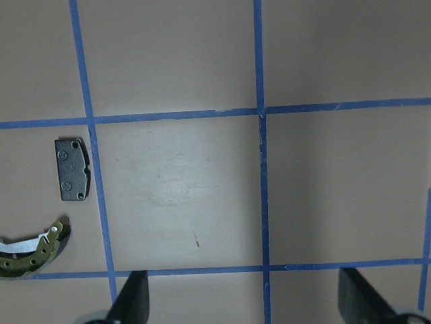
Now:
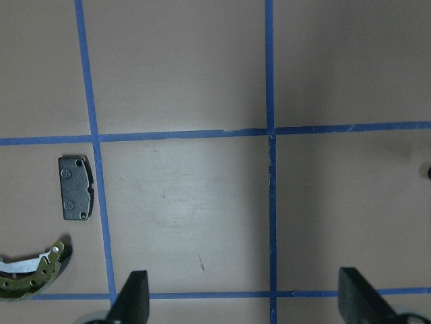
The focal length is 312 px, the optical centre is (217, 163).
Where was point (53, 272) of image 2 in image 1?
[52, 251]
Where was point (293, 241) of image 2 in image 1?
[284, 217]
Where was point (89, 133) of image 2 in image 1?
[84, 115]
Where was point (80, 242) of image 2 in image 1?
[78, 222]
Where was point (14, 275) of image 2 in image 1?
[14, 255]
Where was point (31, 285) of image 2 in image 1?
[31, 265]
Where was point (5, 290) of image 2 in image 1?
[6, 270]
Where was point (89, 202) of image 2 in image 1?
[86, 182]
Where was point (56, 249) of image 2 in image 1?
[55, 229]
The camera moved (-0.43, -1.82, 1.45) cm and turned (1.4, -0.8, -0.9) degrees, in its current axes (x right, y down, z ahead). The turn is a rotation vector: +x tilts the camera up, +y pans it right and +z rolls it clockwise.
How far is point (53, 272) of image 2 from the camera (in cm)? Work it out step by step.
Match in image 1: (52, 251)
Lens distortion: small
Without the rotation = (52, 251) rotated by (-1.4, 0.8, 0.9) degrees = (55, 256)
Shift in y = 256 − 272 = -16 px
Pixels from centre = 256 − 163 = 93 px
Depth = (focal length × move down − pixels from centre × move ahead) ÷ shift = (312 × (-1.82) − 93 × 1.45) ÷ (-16) = (-567.84 − 134.85) ÷ (-16) = -702.69 ÷ (-16) = 43.9 cm
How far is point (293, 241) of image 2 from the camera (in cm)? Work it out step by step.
Match in image 1: (284, 217)
Lens distortion: small
Without the rotation = (284, 217) rotated by (-1.4, 0.8, 0.9) degrees = (288, 226)
Shift in y = 226 − 241 = -15 px
Pixels from centre = 226 − 163 = 63 px
Depth = (focal length × move down − pixels from centre × move ahead) ÷ shift = (312 × (-1.82) − 63 × 1.45) ÷ (-15) = (-567.84 − 91.35) ÷ (-15) = -659.19 ÷ (-15) = 43.9 cm
